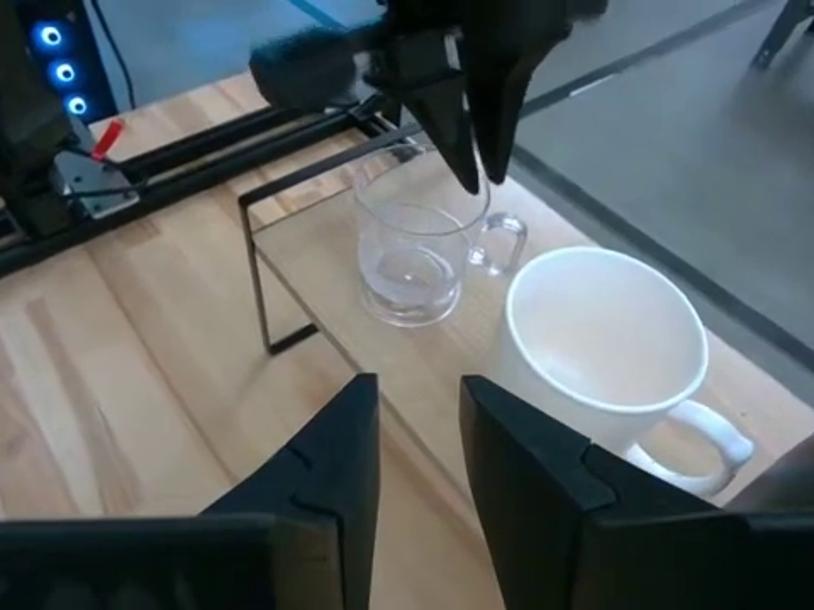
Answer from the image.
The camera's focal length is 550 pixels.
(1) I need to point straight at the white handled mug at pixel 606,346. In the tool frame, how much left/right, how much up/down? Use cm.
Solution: right 10.1 centimetres, down 6.2 centimetres
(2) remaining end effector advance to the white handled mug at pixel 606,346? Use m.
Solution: approx. 0.157 metres
